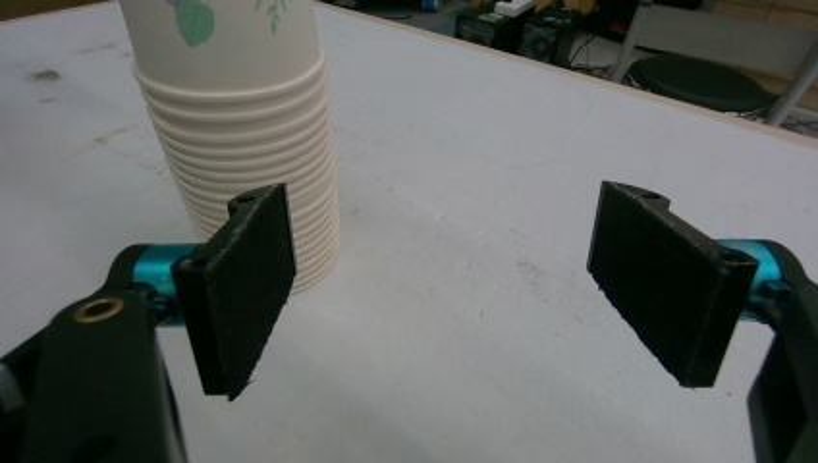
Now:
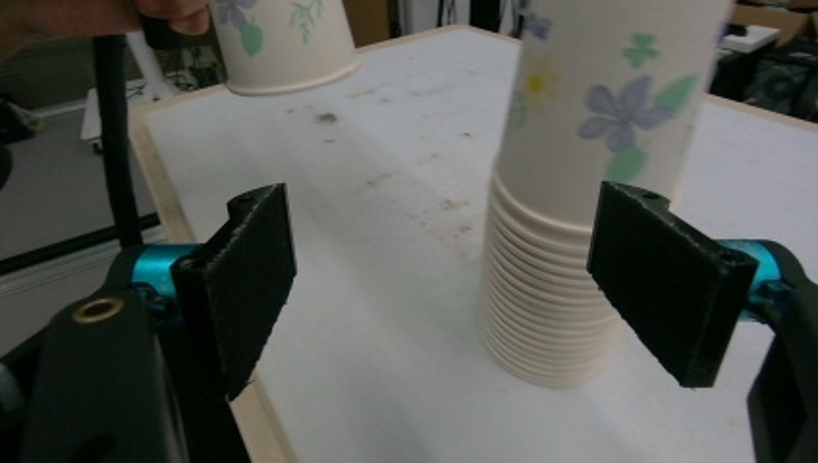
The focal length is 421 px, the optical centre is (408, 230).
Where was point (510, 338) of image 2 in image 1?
hidden
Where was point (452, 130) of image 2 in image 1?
hidden
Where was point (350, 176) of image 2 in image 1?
[72, 135]
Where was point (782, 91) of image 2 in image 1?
[542, 49]
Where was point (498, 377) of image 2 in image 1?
hidden
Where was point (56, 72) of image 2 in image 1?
out of view
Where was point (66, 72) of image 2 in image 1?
out of view
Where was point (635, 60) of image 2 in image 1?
out of view
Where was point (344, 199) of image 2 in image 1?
[62, 160]
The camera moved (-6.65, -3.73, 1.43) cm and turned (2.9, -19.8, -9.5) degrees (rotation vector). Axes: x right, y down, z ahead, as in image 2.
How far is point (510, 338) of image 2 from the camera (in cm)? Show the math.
Same point in image 1: hidden, so can't triangulate
Depth ≈ 19.8 cm
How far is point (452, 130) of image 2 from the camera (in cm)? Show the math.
Same point in image 1: hidden, so can't triangulate
Depth ≈ 42.3 cm
